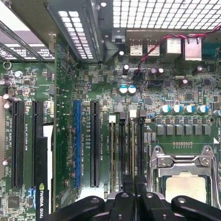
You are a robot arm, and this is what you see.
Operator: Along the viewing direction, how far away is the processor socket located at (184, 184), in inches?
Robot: The depth is 7.3 inches.
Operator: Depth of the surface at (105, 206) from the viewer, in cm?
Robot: About 9.4 centimetres from the camera.
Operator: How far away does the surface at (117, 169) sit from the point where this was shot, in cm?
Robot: I'd say 19.4 centimetres.
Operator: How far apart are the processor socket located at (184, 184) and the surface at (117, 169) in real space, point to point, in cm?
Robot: roughly 7.3 centimetres
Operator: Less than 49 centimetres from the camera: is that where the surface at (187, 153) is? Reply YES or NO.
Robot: YES.
